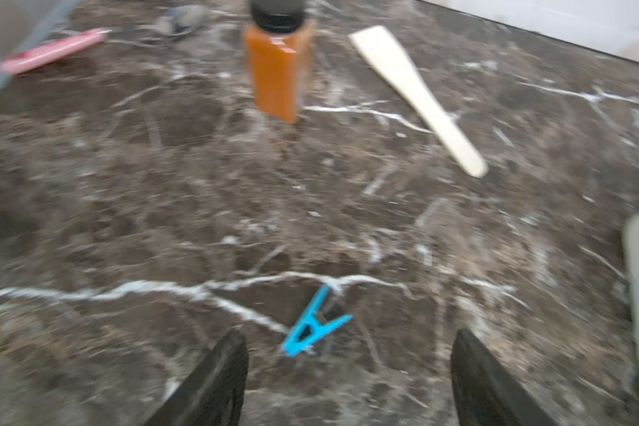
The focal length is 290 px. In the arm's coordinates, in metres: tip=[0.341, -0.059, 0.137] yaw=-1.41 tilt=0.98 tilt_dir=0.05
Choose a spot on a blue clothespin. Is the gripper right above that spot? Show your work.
Blue clothespin: at (312, 327)
Spot straight below the gripper: (317, 350)
Gap right in the picture ≈ -0.005 m
Gap up in the picture ≈ 0.013 m
Picture right, in the arm's axes = (cos(yaw), sin(yaw)) = (cos(-1.41), sin(-1.41)) = (0.160, -0.987)
Picture up, in the arm's axes = (-sin(yaw), cos(yaw)) = (0.987, 0.160)
Move = gap right × picture right + gap up × picture up = -0.005 × (0.160, -0.987) + 0.013 × (0.987, 0.160) = (0.012, 0.007) m
Goal = tip + move = (0.341, -0.059) + (0.012, 0.007) = (0.353, -0.052) m
Length of the move = √(0.012² + 0.007²) = 0.014 m
Lined up (within 0.02 m)? 0.014 < 0.02, so yes
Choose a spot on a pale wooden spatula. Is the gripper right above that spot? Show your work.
Pale wooden spatula: at (417, 95)
Spot straight below the gripper: (317, 350)
Gap right in the picture ≈ 0.099 m
Gap up in the picture ≈ 0.233 m
Picture right, in the arm's axes = (cos(yaw), sin(yaw)) = (cos(-1.41), sin(-1.41)) = (0.160, -0.987)
Picture up, in the arm's axes = (-sin(yaw), cos(yaw)) = (0.987, 0.160)
Move = gap right × picture right + gap up × picture up = 0.099 × (0.160, -0.987) + 0.233 × (0.987, 0.160) = (0.246, -0.060) m
Goal = tip + move = (0.341, -0.059) + (0.246, -0.060) = (0.587, -0.119) m
Length of the move = √(0.246² + (-0.060)²) = 0.253 m
Lined up (within 0.02 m)? 0.253 ≥ 0.02, so no
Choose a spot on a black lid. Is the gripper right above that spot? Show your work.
Black lid: at (277, 3)
Spot straight below the gripper: (317, 350)
Gap right in the picture ≈ -0.045 m
Gap up in the picture ≈ 0.193 m
Picture right, in the arm's axes = (cos(yaw), sin(yaw)) = (cos(-1.41), sin(-1.41)) = (0.160, -0.987)
Picture up, in the arm's axes = (-sin(yaw), cos(yaw)) = (0.987, 0.160)
Move = gap right × picture right + gap up × picture up = -0.045 × (0.160, -0.987) + 0.193 × (0.987, 0.160) = (0.183, 0.075) m
Goal = tip + move = (0.341, -0.059) + (0.183, 0.075) = (0.524, 0.016) m
Length of the move = √(0.183² + 0.075²) = 0.198 m
Lined up (within 0.02 m)? 0.198 ≥ 0.02, so no
